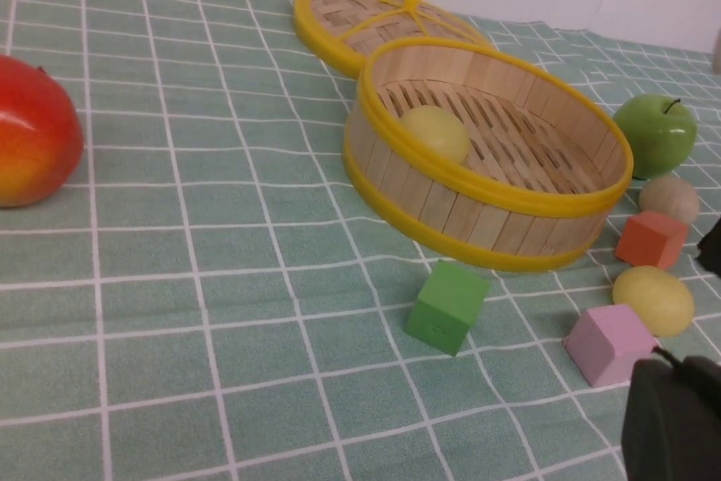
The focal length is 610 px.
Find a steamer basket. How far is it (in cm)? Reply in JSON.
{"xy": [507, 212], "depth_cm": 38.9}
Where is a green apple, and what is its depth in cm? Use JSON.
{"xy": [655, 120], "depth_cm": 54.0}
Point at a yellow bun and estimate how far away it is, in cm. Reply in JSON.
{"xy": [648, 289], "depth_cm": 40.7}
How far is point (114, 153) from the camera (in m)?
0.383
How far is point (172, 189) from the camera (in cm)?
37.6
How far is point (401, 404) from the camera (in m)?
0.315
